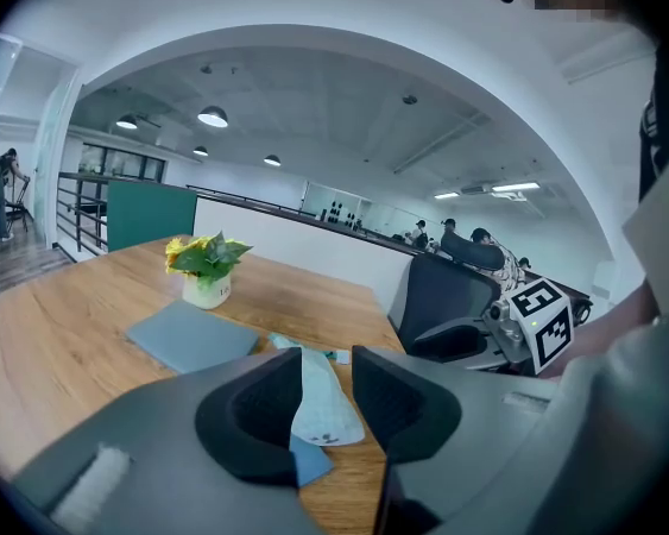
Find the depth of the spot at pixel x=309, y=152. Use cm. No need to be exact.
475 centimetres
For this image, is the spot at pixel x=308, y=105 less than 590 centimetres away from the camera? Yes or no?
Yes
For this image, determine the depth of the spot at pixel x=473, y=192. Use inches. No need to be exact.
154 inches
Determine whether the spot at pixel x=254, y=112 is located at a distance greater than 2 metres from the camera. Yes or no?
Yes
